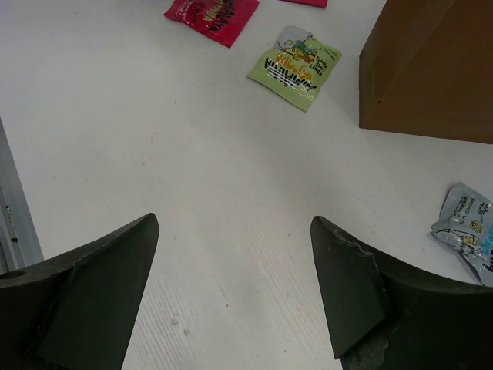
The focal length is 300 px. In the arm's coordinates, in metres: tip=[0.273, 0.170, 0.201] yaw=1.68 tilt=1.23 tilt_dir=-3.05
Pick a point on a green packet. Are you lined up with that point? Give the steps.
Green packet: at (295, 68)
Going straight down, the gripper lands at: (232, 262)
Error right in the image ≈ 0.075 m
Error up in the image ≈ 0.241 m
Image right, in the arm's axes = (cos(yaw), sin(yaw)) = (cos(1.68), sin(1.68)) = (-0.109, 0.994)
Image up, in the arm's axes = (-sin(yaw), cos(yaw)) = (-0.994, -0.109)
Move = error right × image right + error up × image up = 0.075 × (-0.109, 0.994) + 0.241 × (-0.994, -0.109) = (-0.248, 0.048) m
Goal = tip + move = (0.273, 0.170) + (-0.248, 0.048) = (0.025, 0.218) m
Distance to move = √((-0.248)² + 0.048²) = 0.253 m
Lined up (within 0.02 m)? 0.253 ≥ 0.02, so no
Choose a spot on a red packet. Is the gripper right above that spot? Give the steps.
Red packet: at (219, 19)
Going straight down, the gripper lands at: (232, 262)
Error right in the image ≈ -0.025 m
Error up in the image ≈ 0.322 m
Image right, in the arm's axes = (cos(yaw), sin(yaw)) = (cos(1.68), sin(1.68)) = (-0.109, 0.994)
Image up, in the arm's axes = (-sin(yaw), cos(yaw)) = (-0.994, -0.109)
Move = error right × image right + error up × image up = -0.025 × (-0.109, 0.994) + 0.322 × (-0.994, -0.109) = (-0.317, -0.060) m
Goal = tip + move = (0.273, 0.170) + (-0.317, -0.060) = (-0.044, 0.110) m
Distance to move = √((-0.317)² + (-0.060)²) = 0.323 m
Lined up (within 0.02 m)? 0.323 ≥ 0.02, so no
